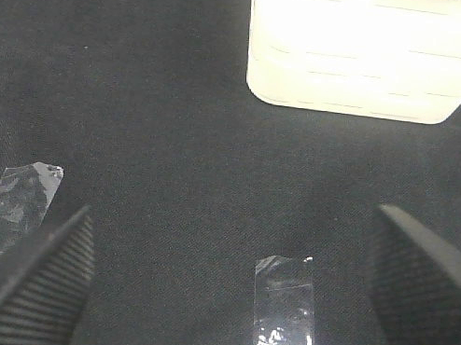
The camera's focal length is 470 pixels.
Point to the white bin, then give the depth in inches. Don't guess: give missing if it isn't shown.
column 371, row 33, 15 in

